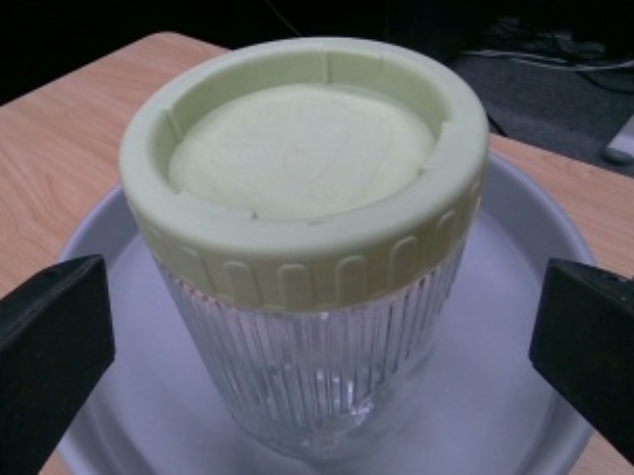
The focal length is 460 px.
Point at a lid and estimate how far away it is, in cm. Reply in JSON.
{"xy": [305, 153], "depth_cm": 10.4}
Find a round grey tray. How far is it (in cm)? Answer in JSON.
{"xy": [495, 436], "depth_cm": 18.0}
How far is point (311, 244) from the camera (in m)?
0.07
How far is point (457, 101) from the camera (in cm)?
9.5
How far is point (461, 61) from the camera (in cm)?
159.7
